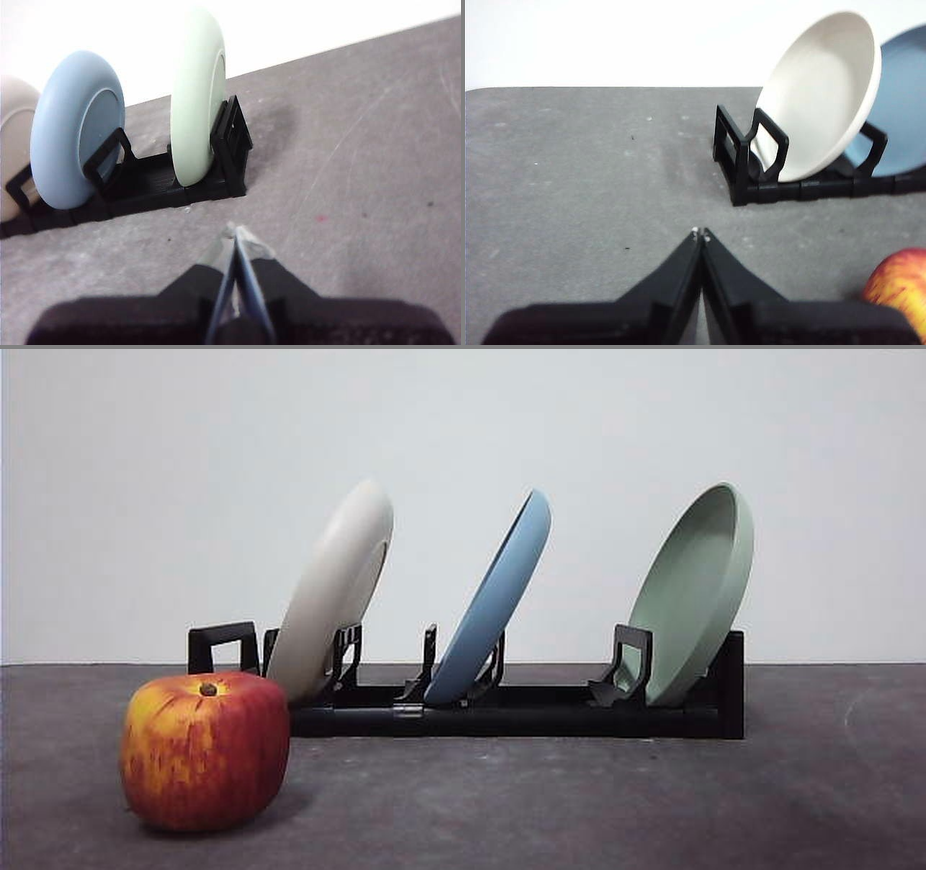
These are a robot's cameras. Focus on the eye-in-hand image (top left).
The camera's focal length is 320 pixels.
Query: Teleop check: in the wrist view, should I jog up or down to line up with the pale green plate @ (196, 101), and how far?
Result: 2.6 cm up
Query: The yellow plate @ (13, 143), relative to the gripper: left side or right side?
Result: left
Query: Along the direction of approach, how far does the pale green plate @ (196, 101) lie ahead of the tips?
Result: roughly 17.8 cm
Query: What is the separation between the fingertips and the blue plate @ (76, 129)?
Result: roughly 28.2 cm
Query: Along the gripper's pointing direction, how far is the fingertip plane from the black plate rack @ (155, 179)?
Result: roughly 31.0 cm
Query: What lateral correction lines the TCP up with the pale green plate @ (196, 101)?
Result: 3.5 cm left
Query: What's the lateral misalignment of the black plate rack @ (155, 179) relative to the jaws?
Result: 11.4 cm left
